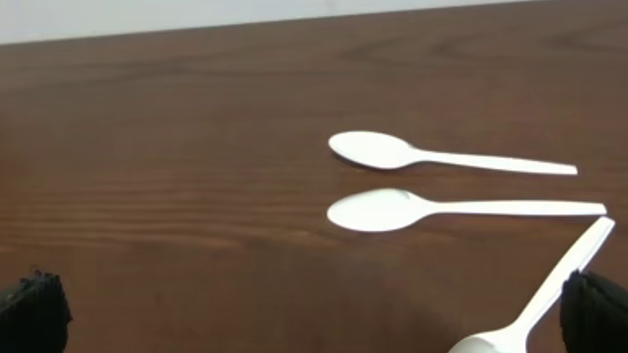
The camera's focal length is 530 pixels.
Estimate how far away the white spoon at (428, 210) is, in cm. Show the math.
Actual span ≈ 17.0 cm
Endpoints: (327, 210), (606, 210)
Span in the image = 606 − 327 = 279 px
Distance from the camera = focal length × actual span ÷ span in the image = 530 × 17.0 ÷ 279 = 32.3 cm
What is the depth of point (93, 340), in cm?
28.7
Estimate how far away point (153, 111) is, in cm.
48.2
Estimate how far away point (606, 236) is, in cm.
30.2
